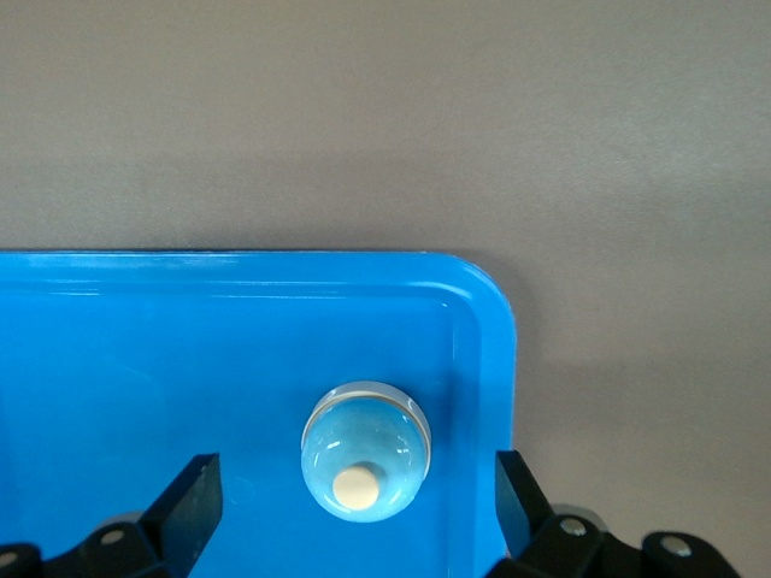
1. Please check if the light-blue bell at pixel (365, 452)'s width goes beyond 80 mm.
No.
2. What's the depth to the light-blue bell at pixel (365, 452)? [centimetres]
Close to 20.1 cm.
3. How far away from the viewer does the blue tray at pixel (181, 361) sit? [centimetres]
About 24.1 cm.
